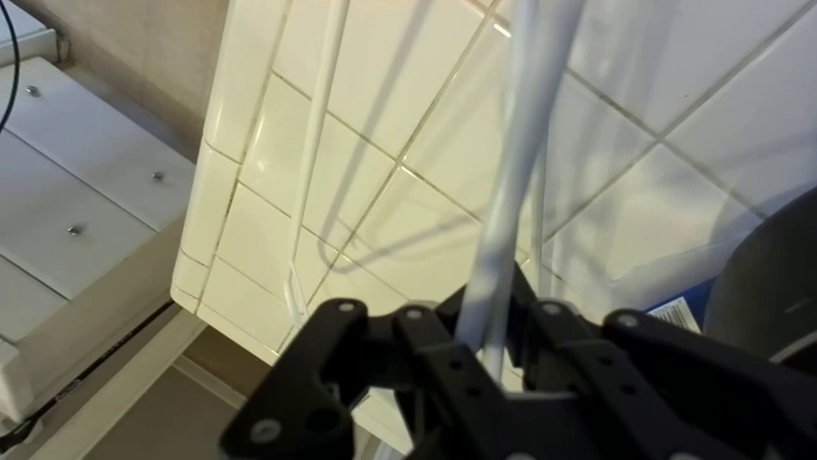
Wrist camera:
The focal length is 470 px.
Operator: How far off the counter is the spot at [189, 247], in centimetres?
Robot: It's 0.0 centimeters up.
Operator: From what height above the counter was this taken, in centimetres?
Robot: It's 26.2 centimeters up.
